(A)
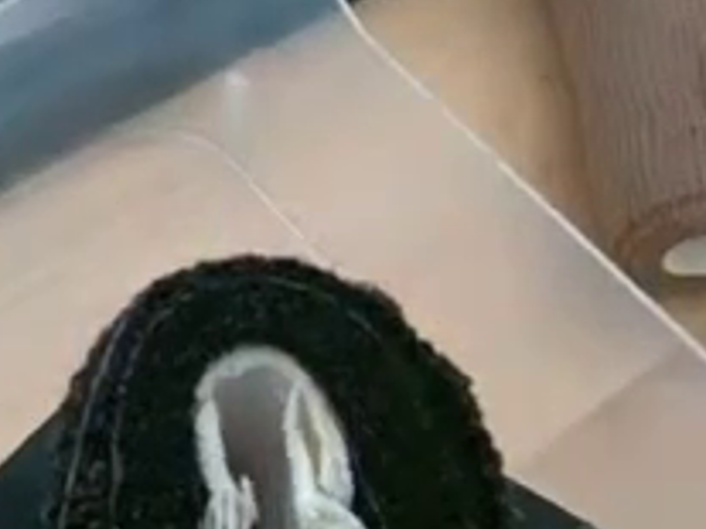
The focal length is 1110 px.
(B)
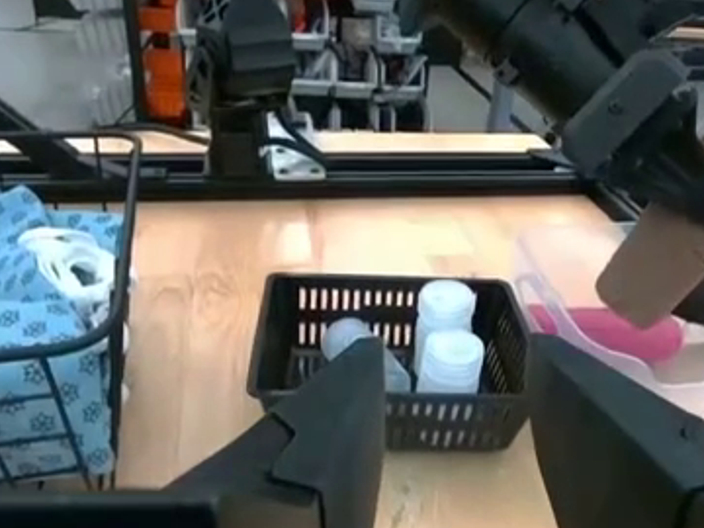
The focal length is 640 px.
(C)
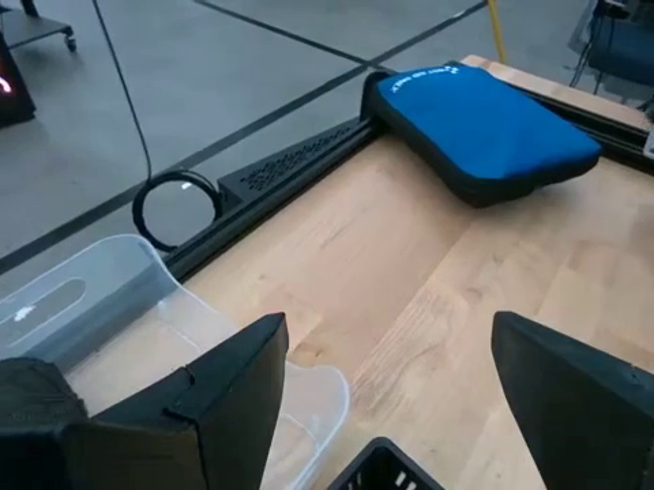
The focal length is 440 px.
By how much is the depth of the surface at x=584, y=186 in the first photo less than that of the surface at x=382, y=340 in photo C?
77 millimeters
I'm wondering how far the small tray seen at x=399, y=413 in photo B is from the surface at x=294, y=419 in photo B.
257 millimeters
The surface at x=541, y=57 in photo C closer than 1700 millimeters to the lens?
no
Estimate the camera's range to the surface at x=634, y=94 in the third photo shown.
1496 millimeters
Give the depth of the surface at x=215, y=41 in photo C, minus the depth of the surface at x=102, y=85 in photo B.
404 millimeters
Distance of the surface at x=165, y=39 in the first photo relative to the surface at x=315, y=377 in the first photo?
166 millimeters
